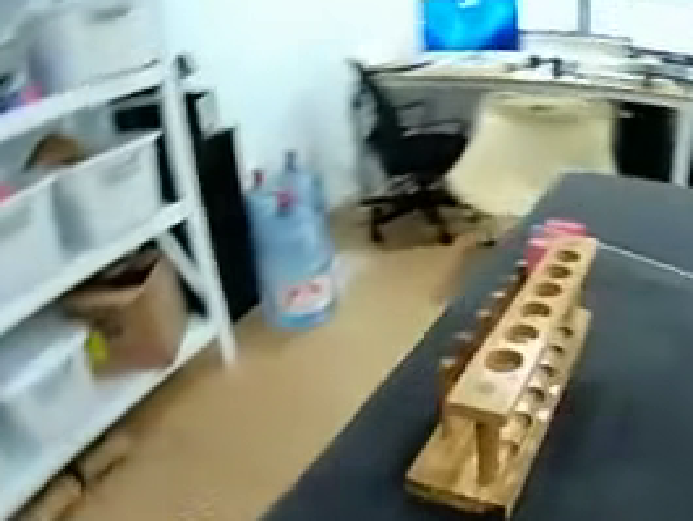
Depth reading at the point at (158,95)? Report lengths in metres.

1.52

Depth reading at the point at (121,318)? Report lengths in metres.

1.48

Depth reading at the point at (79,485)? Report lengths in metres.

1.34

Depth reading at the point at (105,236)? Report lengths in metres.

1.39

